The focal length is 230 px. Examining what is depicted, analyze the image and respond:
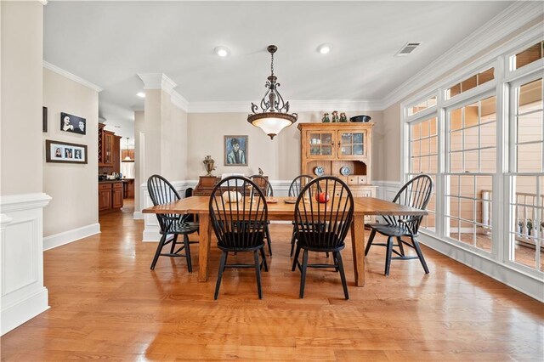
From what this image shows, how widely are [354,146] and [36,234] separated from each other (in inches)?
173

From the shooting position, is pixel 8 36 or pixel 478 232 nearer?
pixel 8 36

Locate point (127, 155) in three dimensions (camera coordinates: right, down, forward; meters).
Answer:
(-6.60, -1.18, 10.41)

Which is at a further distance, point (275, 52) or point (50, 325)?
point (275, 52)

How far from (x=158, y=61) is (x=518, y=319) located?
4.39 m

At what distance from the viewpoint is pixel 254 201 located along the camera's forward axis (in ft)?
7.93

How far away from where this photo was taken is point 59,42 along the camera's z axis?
8.52ft

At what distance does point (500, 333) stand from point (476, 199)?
1568mm

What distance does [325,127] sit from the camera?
4.37 meters

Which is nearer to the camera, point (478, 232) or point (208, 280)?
point (208, 280)

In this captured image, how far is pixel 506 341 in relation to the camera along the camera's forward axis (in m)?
1.42

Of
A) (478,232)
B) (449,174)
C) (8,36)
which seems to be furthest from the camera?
(478,232)

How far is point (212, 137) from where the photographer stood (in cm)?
481

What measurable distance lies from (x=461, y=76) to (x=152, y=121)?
4227 mm

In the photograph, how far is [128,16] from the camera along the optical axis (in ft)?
7.18

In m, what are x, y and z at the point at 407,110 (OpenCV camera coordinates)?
(2.32, -1.21, 3.90)

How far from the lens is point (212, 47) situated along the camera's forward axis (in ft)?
8.80

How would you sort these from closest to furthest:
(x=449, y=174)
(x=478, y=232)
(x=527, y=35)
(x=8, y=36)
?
(x=8, y=36) < (x=527, y=35) < (x=449, y=174) < (x=478, y=232)

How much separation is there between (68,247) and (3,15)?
2851mm

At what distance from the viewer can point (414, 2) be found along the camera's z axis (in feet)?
6.64

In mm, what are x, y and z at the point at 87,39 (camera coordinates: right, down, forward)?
(-2063, -1579, 2549)

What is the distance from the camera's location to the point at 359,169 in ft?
15.3

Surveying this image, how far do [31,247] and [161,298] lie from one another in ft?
3.20
